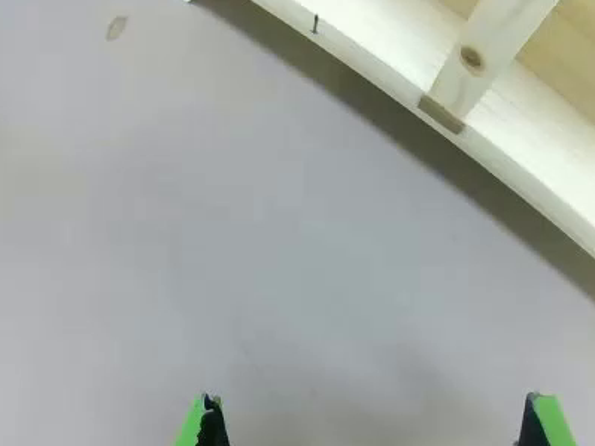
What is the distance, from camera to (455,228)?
0.848ft

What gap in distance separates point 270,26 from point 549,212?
0.573 feet

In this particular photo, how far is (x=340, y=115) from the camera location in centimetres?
27.1

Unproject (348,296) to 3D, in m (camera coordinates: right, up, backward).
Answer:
(0.024, -0.034, -0.251)

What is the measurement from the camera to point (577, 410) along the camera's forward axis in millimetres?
238

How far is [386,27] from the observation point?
20.3cm

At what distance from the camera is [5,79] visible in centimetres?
27.5

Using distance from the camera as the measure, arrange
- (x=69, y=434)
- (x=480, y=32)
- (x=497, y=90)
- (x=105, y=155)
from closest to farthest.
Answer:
(x=480, y=32) < (x=497, y=90) < (x=69, y=434) < (x=105, y=155)

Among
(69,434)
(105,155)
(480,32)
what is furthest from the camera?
(105,155)

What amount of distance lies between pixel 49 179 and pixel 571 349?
0.926 feet

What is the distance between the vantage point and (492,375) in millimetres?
243

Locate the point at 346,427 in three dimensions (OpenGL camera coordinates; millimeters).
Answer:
(22, -94, -238)

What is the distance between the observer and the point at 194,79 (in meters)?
0.274

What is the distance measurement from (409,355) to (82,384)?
0.518 ft

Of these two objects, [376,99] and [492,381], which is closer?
[492,381]

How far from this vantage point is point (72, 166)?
26.4 centimetres

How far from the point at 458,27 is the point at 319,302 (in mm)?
137

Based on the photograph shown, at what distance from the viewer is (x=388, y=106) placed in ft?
0.893

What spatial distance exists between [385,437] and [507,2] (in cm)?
19.3

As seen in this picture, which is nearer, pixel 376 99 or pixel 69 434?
pixel 69 434

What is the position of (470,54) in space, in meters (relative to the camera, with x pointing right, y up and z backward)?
(0.055, 0.055, -0.163)

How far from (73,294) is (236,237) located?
0.086 m
